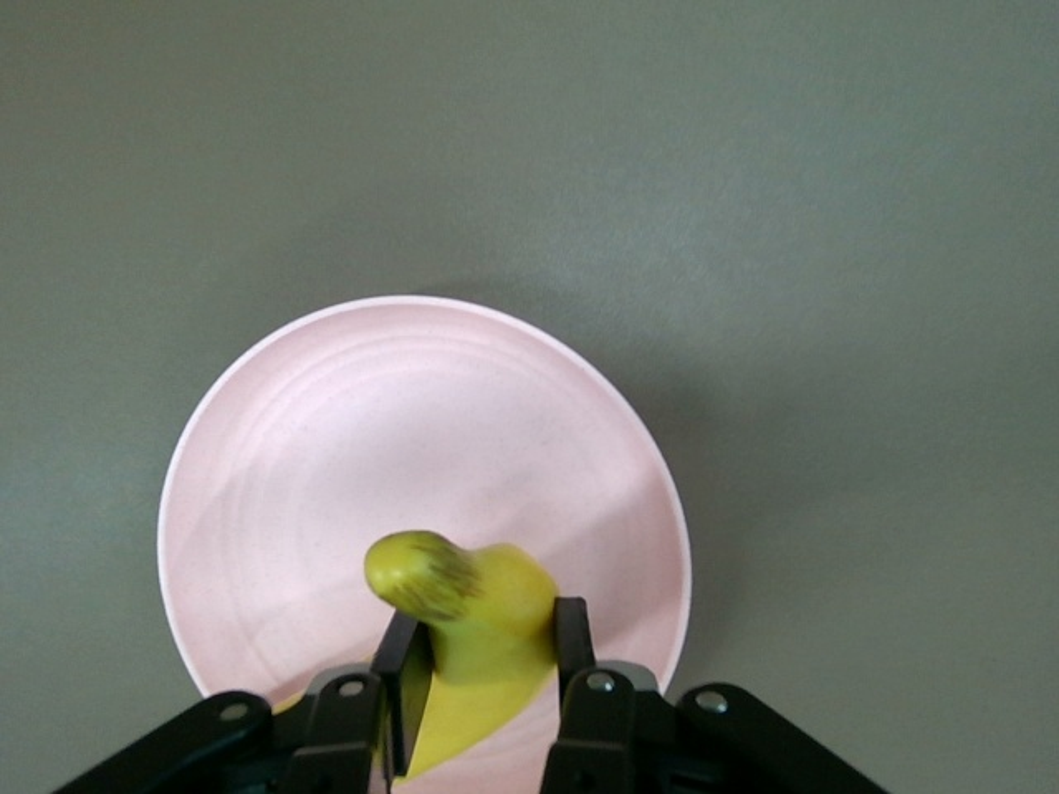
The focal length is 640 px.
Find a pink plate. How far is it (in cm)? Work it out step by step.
Position in the image: (381, 417)
Edge pixels: (162, 506), (672, 485)
Span in pixels = sqrt((672 - 162)**2 + (506 - 485)**2) = 510 px
Real span ~ 19.2 cm
Distance = focal length * real span / span in pixels = 640 * 19.2 / 510 = 24.1 cm
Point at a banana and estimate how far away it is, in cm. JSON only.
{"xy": [483, 599], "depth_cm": 14.2}
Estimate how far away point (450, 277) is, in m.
0.25
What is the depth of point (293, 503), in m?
0.25
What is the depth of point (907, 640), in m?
0.24
